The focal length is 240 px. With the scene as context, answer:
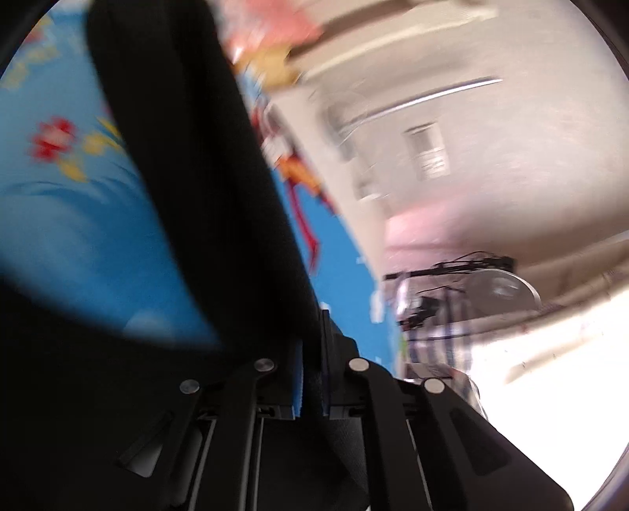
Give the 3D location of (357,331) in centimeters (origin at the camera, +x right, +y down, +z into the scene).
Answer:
(6.8, 11.4, 36.4)

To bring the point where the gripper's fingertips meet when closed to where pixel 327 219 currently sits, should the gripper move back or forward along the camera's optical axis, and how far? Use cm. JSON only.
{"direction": "forward", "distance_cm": 21.4}

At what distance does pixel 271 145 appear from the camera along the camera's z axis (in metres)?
0.267

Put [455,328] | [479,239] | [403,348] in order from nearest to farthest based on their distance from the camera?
[403,348]
[455,328]
[479,239]

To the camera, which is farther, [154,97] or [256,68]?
[256,68]

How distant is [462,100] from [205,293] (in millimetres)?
747

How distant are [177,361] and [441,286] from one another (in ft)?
2.925

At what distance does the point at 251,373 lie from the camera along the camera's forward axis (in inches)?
2.71

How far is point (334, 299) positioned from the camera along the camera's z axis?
32.1cm

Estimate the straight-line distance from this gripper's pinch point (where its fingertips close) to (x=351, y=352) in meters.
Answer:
0.049

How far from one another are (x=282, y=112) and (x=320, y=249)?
0.866 feet

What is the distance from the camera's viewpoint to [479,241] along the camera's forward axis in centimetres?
76.9

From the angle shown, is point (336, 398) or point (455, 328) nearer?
point (336, 398)

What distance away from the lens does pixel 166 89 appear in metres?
0.105

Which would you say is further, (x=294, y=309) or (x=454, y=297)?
(x=454, y=297)

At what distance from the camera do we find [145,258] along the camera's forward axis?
129 mm

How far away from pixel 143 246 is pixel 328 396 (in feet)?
0.461

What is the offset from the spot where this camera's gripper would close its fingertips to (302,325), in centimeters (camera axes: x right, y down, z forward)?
(-0.5, -0.4, -2.0)

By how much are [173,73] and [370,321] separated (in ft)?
1.422

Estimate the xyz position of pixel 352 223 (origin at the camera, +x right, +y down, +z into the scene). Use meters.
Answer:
(0.085, -0.078, 0.523)

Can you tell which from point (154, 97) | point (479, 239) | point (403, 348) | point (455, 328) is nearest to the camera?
point (154, 97)

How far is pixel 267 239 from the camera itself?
0.115 metres

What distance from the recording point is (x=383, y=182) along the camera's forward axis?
739 mm

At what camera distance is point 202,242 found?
13.2 centimetres

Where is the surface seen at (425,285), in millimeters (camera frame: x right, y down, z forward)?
(411, 99, 818)

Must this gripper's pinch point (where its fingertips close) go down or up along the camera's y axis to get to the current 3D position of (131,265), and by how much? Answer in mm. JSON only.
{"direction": "up", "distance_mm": 31}

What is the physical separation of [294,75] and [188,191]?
1.824 feet
